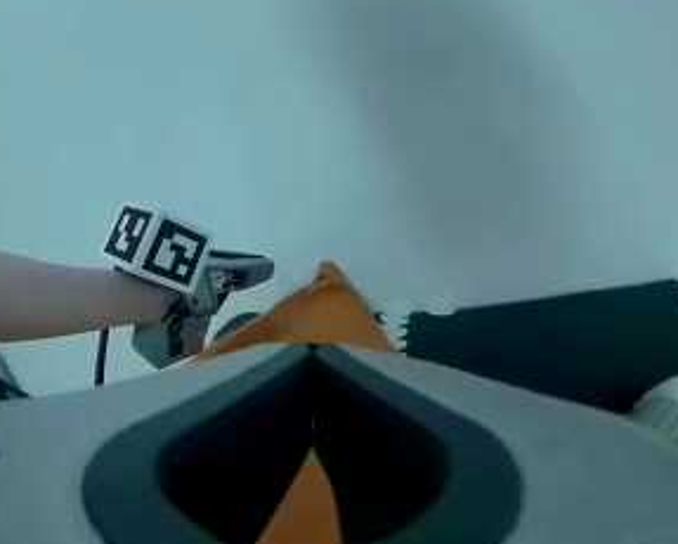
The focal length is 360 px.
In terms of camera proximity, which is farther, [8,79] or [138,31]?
[8,79]

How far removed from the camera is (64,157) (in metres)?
0.602

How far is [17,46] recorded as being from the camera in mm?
503

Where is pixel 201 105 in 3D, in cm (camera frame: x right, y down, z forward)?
(-21.5, -25.0, 48.4)

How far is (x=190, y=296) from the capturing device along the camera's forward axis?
1.100 feet

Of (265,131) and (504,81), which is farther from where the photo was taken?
(265,131)

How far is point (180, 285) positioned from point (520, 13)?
0.495 metres

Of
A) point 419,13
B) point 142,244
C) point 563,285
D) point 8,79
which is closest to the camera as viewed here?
point 142,244

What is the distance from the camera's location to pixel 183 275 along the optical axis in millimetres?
321

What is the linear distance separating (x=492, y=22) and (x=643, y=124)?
246 millimetres

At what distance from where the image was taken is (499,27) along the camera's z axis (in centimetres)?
34.9

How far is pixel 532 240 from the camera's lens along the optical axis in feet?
1.555

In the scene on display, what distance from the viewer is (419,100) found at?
1.370ft

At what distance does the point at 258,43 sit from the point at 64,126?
1.559 ft

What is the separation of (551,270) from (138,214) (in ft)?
1.735

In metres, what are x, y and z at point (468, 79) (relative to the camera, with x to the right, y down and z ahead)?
(0.170, -0.233, 0.391)

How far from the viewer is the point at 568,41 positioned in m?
0.338

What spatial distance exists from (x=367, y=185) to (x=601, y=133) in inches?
12.82

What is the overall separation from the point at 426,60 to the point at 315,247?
0.317 metres

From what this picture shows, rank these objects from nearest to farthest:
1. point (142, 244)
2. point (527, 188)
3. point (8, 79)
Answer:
point (142, 244), point (527, 188), point (8, 79)

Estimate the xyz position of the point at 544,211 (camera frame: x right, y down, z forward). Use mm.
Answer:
(281, -69, 452)

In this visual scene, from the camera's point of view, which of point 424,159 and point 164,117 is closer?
point 424,159

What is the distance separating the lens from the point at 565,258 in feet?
1.558
